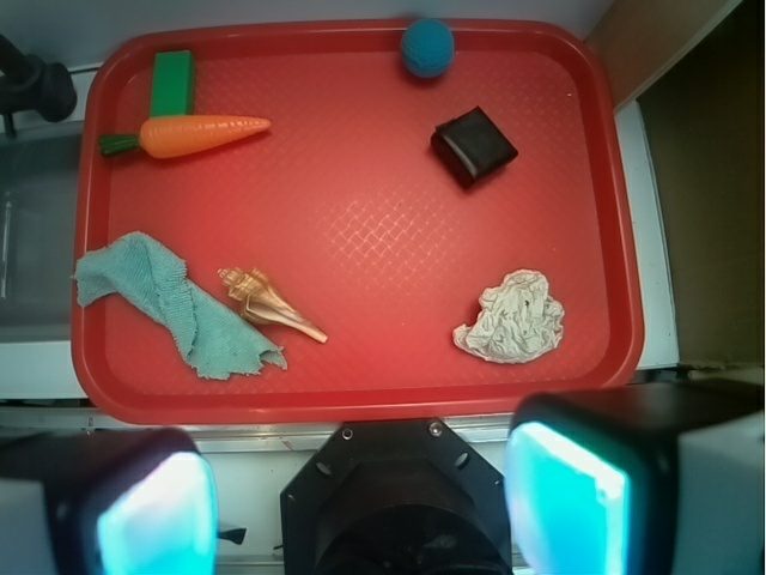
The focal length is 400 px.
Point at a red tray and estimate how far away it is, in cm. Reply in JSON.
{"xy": [358, 382], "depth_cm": 28.1}
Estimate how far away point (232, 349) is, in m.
0.277
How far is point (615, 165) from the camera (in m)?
0.285
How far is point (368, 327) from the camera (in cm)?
28.4
